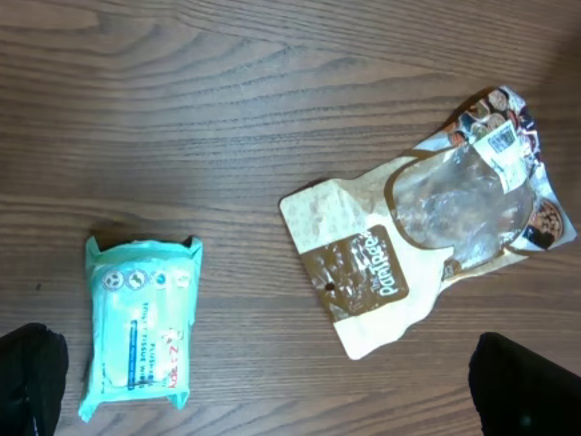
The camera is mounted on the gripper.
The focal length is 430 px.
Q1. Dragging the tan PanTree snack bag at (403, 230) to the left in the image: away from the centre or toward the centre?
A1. toward the centre

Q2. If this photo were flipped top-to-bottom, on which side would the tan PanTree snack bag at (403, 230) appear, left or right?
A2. right

